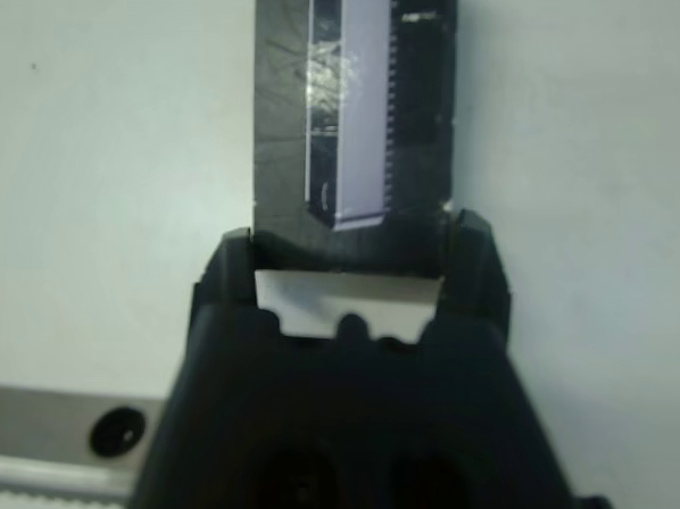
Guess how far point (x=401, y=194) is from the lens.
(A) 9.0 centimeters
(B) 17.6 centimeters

(A)

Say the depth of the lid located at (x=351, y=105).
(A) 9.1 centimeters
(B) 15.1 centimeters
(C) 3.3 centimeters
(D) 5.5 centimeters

(A)

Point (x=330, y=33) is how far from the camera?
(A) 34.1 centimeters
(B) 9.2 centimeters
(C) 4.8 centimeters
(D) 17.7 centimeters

(B)

